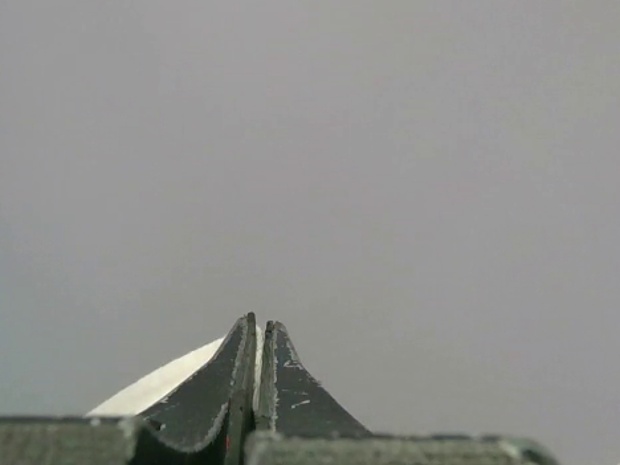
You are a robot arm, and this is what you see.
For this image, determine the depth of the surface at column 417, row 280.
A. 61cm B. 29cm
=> A
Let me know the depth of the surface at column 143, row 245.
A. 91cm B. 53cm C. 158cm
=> B
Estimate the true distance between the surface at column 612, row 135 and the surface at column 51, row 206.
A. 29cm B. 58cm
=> B
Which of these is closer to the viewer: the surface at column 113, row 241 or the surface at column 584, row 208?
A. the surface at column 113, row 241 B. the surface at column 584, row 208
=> A
